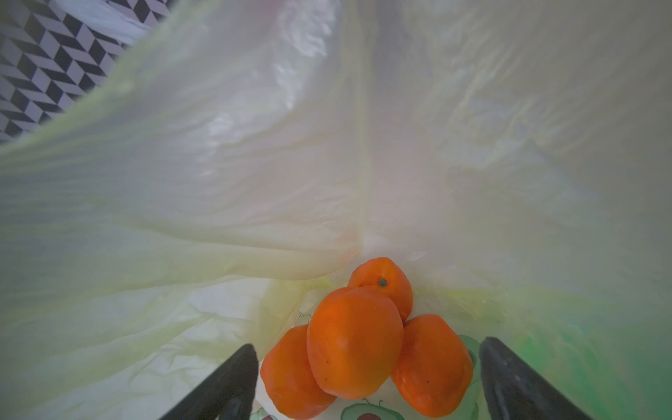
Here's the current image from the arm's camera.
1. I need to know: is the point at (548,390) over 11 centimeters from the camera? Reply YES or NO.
NO
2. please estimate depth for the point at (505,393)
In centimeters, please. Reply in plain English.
Seen from the camera, the point at (505,393) lies at a depth of 7.4 centimeters.
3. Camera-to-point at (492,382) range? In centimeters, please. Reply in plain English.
In this image, the depth of the point at (492,382) is roughly 8.1 centimeters.
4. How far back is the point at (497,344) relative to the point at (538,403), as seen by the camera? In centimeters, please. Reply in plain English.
The point at (497,344) is farther from the camera than the point at (538,403) by 2.3 centimeters.
